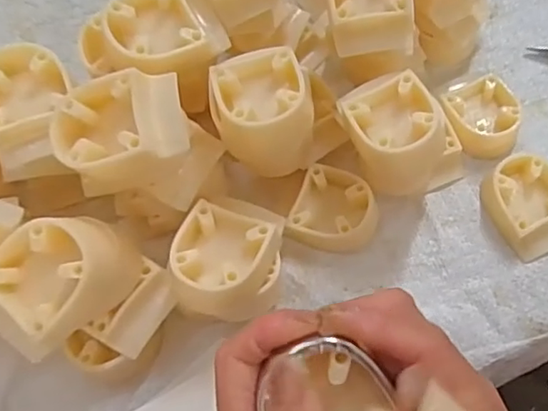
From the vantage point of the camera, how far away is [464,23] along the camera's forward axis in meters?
0.366

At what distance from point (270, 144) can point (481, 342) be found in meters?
0.166

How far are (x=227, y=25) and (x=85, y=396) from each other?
221 millimetres

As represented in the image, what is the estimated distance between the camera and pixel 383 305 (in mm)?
235

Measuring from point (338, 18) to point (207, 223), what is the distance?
0.441ft

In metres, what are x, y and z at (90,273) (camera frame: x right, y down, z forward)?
(-0.081, 0.030, 0.277)

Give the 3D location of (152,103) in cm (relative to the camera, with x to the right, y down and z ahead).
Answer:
(-5.7, -5.1, 28.7)

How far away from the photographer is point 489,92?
36.7 cm

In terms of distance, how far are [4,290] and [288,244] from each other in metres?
0.149

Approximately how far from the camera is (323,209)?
358 millimetres

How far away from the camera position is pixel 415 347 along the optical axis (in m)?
0.200

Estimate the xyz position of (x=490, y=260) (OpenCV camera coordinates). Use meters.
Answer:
(0.134, 0.034, 0.336)

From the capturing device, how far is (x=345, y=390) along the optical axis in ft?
0.716

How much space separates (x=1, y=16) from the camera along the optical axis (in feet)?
1.468

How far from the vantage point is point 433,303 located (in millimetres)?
330

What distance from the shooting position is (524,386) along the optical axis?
96.8cm

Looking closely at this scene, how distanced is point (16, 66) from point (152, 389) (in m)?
0.191
